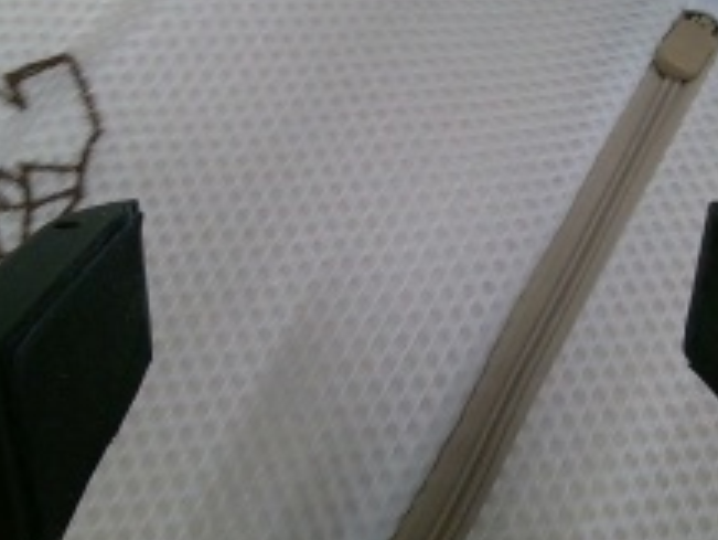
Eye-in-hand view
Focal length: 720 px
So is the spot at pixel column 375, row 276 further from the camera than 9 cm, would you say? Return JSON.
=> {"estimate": true}
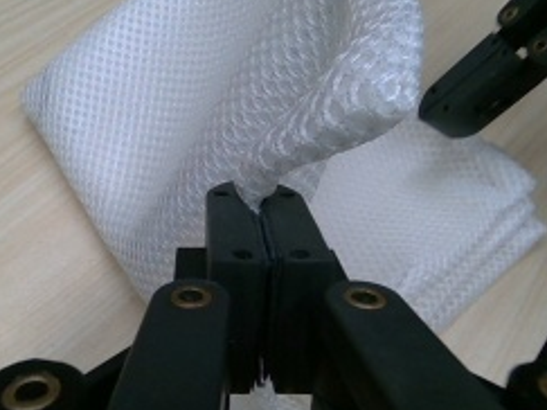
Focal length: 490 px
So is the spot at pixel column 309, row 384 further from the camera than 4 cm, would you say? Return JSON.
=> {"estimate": true}
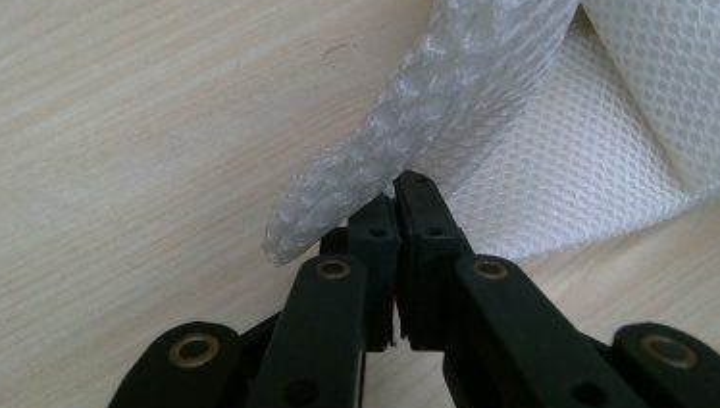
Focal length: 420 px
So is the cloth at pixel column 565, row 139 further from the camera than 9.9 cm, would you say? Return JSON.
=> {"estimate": true}
